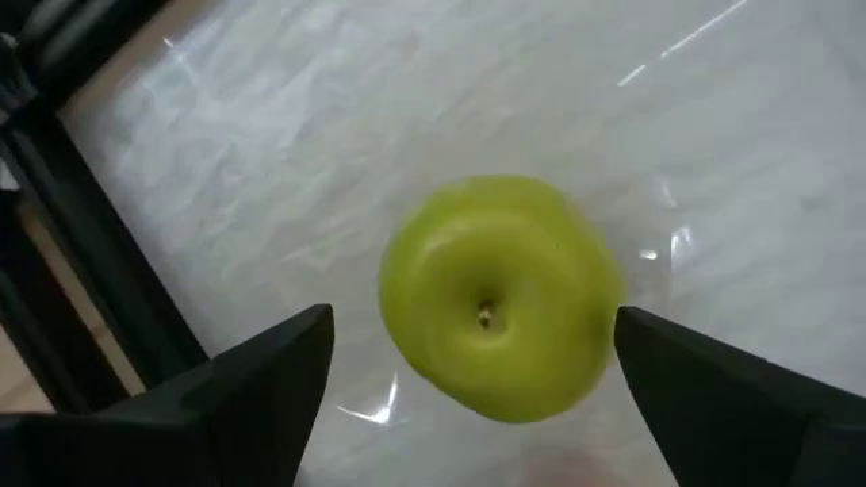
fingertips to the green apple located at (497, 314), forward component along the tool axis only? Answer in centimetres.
2.7
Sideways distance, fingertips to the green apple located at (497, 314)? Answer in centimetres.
0.9 to the right
